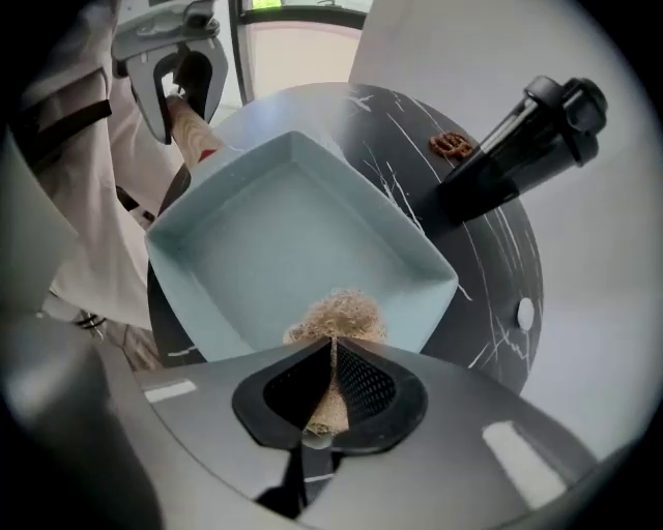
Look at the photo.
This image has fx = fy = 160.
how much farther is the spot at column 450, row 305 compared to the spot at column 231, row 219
2.3 cm.
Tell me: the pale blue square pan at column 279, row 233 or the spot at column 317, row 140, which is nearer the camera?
The pale blue square pan at column 279, row 233.
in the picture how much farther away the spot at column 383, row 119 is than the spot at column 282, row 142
8.9 cm.
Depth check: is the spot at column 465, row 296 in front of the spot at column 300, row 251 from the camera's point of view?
No.
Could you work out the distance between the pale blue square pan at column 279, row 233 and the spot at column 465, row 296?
21.5 cm.
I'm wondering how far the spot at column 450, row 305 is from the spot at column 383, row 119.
30.2 cm.
